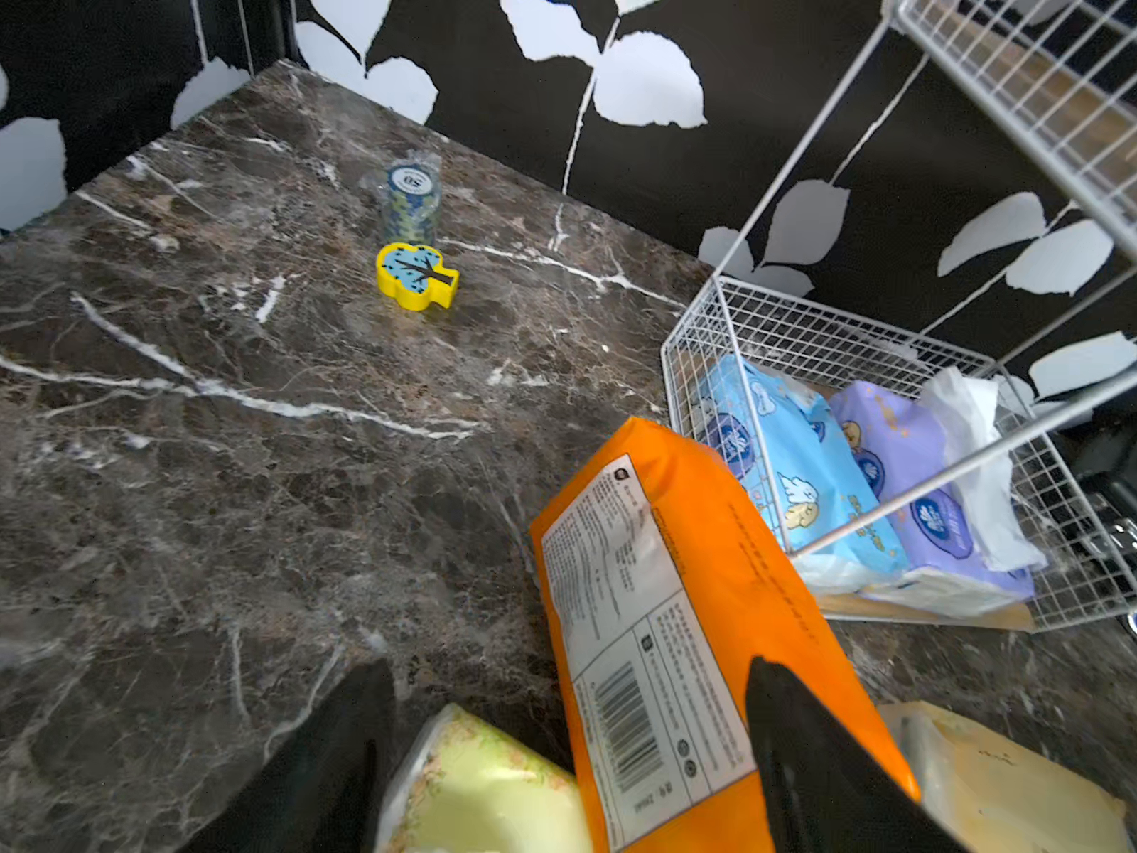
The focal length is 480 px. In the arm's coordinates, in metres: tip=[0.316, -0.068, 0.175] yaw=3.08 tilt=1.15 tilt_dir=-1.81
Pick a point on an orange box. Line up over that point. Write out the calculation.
Orange box: at (674, 593)
Spot straight below the gripper: (475, 739)
Gap right in the picture ≈ 0.063 m
Gap up in the picture ≈ 0.043 m
Picture right, in the arm's axes = (cos(yaw), sin(yaw)) = (cos(3.08), sin(3.08)) = (-0.998, 0.062)
Picture up, in the arm's axes = (-sin(yaw), cos(yaw)) = (-0.062, -0.998)
Move = gap right · picture right + gap up · picture up = 0.063 · (-0.998, 0.062) + 0.043 · (-0.062, -0.998) = (-0.066, -0.039) m
Goal = tip + move = (0.316, -0.068) + (-0.066, -0.039) = (0.250, -0.107) m
Length of the move = √((-0.066)² + (-0.039)²) = 0.077 m
Lined up before the move (within 0.02 m)? 0.077 ≥ 0.02, so no
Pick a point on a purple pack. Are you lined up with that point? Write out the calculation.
Purple pack: at (892, 431)
Spot straight below the gripper: (475, 739)
Gap right in the picture ≈ 0.259 m
Gap up in the picture ≈ 0.171 m
Picture right, in the arm's axes = (cos(yaw), sin(yaw)) = (cos(3.08), sin(3.08)) = (-0.998, 0.062)
Picture up, in the arm's axes = (-sin(yaw), cos(yaw)) = (-0.062, -0.998)
Move = gap right · picture right + gap up · picture up = 0.259 · (-0.998, 0.062) + 0.171 · (-0.062, -0.998) = (-0.269, -0.155) m
Goal = tip + move = (0.316, -0.068) + (-0.269, -0.155) = (0.047, -0.223) m
Length of the move = √((-0.269)² + (-0.155)²) = 0.310 m
Lined up (within 0.02 m)? 0.310 ≥ 0.02, so no
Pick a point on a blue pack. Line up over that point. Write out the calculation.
Blue pack: at (821, 484)
Spot straight below the gripper: (475, 739)
Gap right in the picture ≈ 0.192 m
Gap up in the picture ≈ 0.126 m
Picture right, in the arm's axes = (cos(yaw), sin(yaw)) = (cos(3.08), sin(3.08)) = (-0.998, 0.062)
Picture up, in the arm's axes = (-sin(yaw), cos(yaw)) = (-0.062, -0.998)
Move = gap right · picture right + gap up · picture up = 0.192 · (-0.998, 0.062) + 0.126 · (-0.062, -0.998) = (-0.199, -0.114) m
Goal = tip + move = (0.316, -0.068) + (-0.199, -0.114) = (0.117, -0.182) m
Length of the move = √((-0.199)² + (-0.114)²) = 0.229 m
Lined up before the move (within 0.02 m)? 0.229 ≥ 0.02, so no
